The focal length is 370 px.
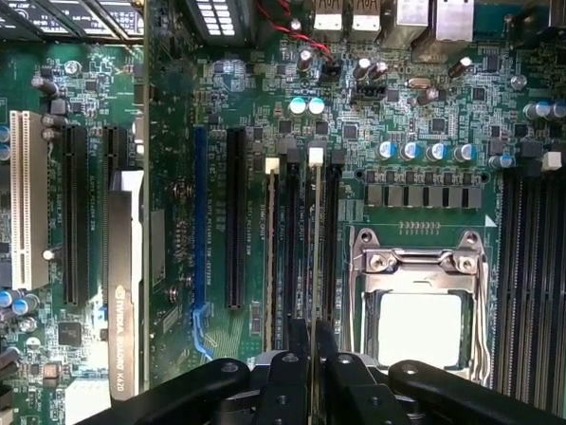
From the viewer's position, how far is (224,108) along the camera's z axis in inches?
7.50

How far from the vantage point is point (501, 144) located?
19.3 cm

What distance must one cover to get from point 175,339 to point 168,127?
3.38 inches

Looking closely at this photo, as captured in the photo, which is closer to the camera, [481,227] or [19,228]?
[19,228]

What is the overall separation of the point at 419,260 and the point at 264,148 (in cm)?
9.8

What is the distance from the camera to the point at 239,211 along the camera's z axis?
0.623 ft

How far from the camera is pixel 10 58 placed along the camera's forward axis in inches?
7.32

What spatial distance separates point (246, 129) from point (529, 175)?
139 mm

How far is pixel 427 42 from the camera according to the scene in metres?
0.173

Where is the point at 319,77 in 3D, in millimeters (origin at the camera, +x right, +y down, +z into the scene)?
(18, -67, 185)

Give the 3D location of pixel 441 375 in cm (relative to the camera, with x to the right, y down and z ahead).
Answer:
(4.2, 4.3, 9.8)

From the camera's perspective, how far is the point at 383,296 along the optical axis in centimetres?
19.0

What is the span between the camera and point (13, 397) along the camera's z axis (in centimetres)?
19.3

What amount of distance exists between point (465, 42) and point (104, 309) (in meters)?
0.209

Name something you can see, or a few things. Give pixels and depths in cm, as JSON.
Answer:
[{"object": "CPU socket", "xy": [420, 307], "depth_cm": 19.1}, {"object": "motherboard", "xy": [262, 89], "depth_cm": 19.1}]

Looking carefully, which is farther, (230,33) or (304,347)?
(230,33)

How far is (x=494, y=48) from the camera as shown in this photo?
7.60 inches

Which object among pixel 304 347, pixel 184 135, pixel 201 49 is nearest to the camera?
pixel 304 347
